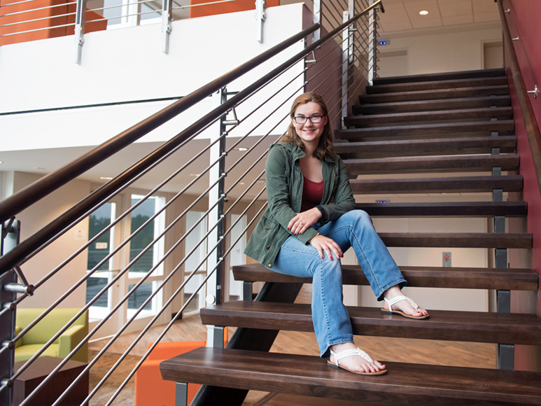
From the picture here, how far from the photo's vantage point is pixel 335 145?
2.88 m

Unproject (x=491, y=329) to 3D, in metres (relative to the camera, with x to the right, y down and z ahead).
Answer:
(0.67, 0.39, 1.35)

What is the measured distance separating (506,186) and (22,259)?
7.00 ft

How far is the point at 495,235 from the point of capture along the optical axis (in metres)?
1.83

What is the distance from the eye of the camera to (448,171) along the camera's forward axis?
2.62 m

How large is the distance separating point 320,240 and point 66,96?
2.93 m

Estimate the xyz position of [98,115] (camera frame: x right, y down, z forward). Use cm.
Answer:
(-133, -68, 352)

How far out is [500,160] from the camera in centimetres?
238

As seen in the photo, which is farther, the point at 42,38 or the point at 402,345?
the point at 402,345

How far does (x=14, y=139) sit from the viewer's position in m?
3.89

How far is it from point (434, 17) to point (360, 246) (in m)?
6.90

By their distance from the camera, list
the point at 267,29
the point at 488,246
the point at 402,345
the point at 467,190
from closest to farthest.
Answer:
the point at 488,246 < the point at 467,190 < the point at 267,29 < the point at 402,345

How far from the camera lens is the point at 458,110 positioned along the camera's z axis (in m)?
3.14

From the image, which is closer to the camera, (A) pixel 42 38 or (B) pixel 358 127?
(B) pixel 358 127

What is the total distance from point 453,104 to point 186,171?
11.9 ft

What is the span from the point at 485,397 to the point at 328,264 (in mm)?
561

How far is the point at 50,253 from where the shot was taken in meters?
6.16

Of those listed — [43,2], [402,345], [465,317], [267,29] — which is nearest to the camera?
[465,317]

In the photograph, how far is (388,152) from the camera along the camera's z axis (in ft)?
9.38

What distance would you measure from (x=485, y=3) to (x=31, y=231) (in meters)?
7.23

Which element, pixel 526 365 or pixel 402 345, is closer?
pixel 526 365

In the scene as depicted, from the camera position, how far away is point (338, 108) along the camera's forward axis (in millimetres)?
3461

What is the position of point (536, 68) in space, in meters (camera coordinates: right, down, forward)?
(1.08, -0.54, 1.79)
